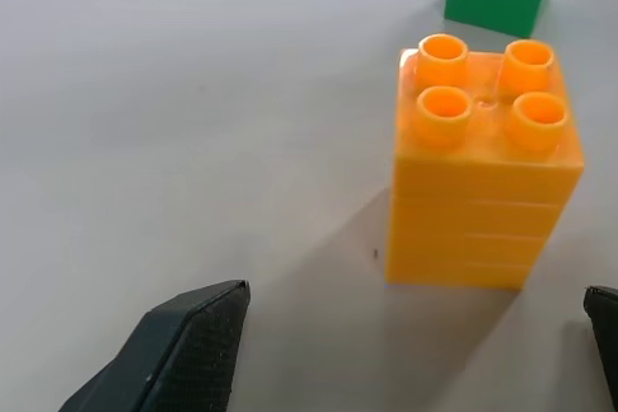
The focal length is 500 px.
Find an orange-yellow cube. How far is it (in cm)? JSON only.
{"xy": [490, 163], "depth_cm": 8.2}
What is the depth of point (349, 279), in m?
0.114
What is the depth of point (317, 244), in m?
0.121
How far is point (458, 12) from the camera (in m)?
0.176
